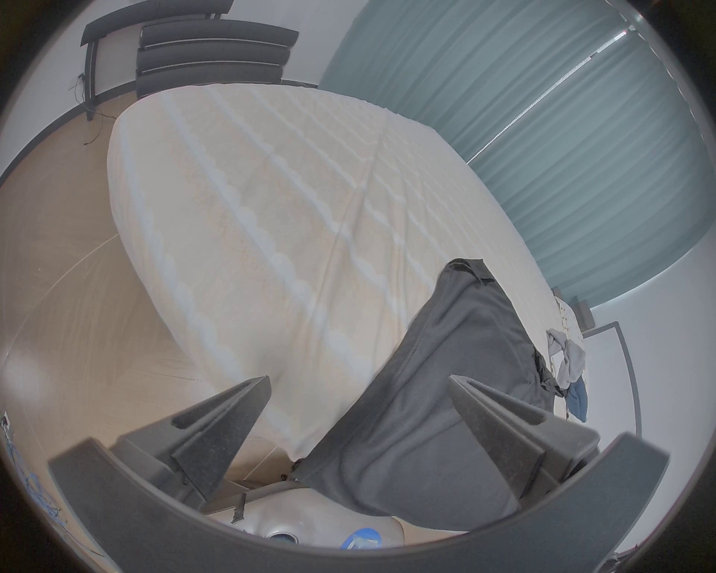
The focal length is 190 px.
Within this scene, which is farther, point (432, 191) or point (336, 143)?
point (432, 191)

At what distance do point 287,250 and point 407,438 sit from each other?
0.189 metres

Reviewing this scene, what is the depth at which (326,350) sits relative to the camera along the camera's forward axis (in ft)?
0.461

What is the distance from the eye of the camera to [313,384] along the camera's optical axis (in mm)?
126

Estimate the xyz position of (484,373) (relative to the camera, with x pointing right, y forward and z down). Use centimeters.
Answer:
(17.5, 22.2, 12.0)

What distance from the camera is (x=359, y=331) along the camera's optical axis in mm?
161

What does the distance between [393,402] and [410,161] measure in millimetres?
475

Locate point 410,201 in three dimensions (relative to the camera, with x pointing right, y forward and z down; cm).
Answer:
(9.0, 30.4, -14.3)

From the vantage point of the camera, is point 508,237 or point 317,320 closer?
point 317,320

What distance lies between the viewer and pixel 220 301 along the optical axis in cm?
11.7

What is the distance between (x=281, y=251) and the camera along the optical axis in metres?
0.153

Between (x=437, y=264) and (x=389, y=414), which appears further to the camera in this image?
(x=437, y=264)

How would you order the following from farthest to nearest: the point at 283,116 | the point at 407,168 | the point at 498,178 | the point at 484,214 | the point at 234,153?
the point at 498,178
the point at 484,214
the point at 407,168
the point at 283,116
the point at 234,153

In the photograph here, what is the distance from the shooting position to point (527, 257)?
2.692 feet

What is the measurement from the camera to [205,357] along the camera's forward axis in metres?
0.108

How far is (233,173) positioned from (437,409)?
30.8 cm

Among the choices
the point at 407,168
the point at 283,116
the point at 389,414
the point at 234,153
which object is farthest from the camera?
the point at 407,168

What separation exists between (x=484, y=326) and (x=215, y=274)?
0.343m

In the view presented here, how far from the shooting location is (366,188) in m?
0.248

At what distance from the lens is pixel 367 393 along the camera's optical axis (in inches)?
5.53

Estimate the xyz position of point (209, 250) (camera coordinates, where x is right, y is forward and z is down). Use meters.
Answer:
(-0.111, 0.123, -0.027)

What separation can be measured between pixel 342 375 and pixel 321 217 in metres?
0.149

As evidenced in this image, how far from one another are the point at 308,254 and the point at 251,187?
0.090 meters
